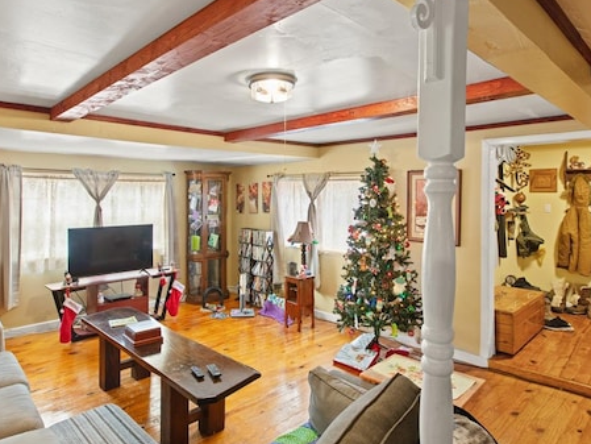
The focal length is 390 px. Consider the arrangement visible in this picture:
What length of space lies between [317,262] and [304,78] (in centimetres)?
315

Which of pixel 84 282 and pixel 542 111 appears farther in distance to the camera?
pixel 84 282

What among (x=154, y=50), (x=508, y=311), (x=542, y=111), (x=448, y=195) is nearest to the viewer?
(x=448, y=195)

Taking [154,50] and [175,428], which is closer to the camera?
[154,50]

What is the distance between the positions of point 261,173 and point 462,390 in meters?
4.29

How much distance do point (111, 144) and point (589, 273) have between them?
6.01 m

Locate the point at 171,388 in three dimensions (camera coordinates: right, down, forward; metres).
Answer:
(-0.79, 1.05, 2.42)

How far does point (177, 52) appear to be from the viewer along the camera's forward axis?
1.57 m

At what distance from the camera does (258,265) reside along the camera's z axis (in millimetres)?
5795

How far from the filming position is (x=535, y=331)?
14.4 ft

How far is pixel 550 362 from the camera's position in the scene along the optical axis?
12.1ft

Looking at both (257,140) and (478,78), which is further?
(257,140)

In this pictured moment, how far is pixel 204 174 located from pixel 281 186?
3.84 ft

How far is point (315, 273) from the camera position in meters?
5.08

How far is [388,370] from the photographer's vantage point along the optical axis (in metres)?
2.51

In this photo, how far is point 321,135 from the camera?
417 centimetres

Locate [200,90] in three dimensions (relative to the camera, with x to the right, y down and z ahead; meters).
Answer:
(-0.61, -0.84, 2.46)

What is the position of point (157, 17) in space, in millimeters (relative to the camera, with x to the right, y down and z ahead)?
(-538, -788, 1475)

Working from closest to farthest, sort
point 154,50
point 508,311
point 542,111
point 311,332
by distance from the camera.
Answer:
point 154,50, point 542,111, point 508,311, point 311,332

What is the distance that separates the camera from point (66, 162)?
4.65 m

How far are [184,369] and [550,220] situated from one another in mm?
5324

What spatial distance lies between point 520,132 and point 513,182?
85.0 inches

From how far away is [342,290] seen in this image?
3903 millimetres
